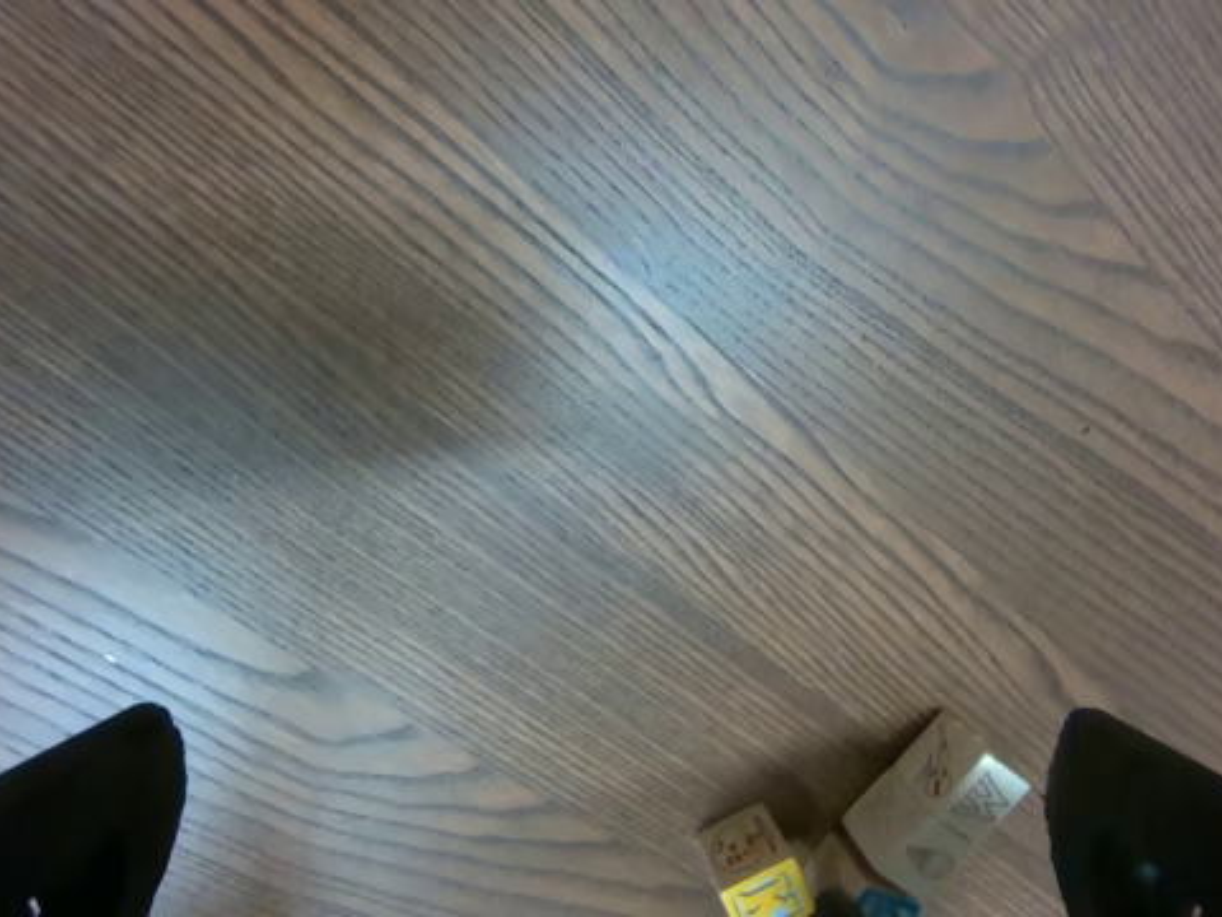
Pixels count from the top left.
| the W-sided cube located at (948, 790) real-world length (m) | 0.060 |
